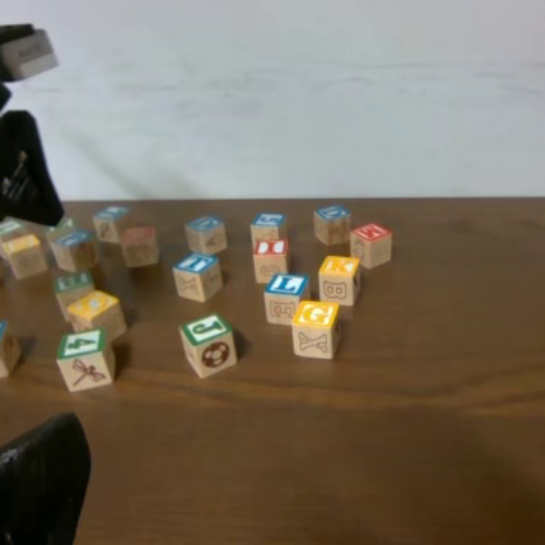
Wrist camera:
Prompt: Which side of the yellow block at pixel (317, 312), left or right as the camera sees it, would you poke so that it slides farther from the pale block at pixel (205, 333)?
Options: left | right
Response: left

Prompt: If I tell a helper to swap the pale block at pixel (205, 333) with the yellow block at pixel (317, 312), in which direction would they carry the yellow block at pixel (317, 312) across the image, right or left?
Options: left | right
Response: left

